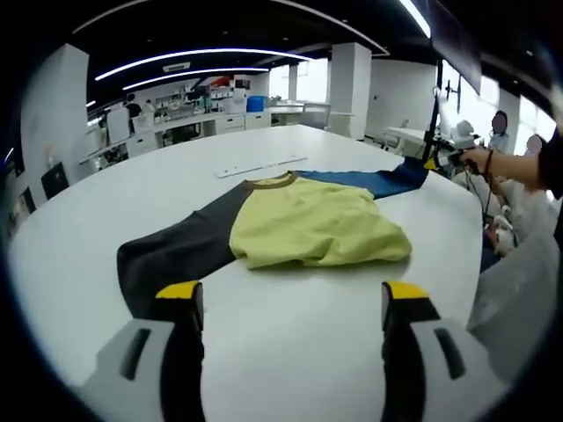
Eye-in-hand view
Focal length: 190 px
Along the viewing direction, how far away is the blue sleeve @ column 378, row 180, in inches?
18.5in
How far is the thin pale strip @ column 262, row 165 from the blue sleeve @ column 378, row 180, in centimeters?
33.2cm
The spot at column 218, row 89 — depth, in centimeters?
496.9cm
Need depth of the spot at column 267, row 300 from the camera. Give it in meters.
0.191m
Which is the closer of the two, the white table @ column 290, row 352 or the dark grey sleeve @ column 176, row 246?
the white table
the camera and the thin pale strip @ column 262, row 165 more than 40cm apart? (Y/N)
Y
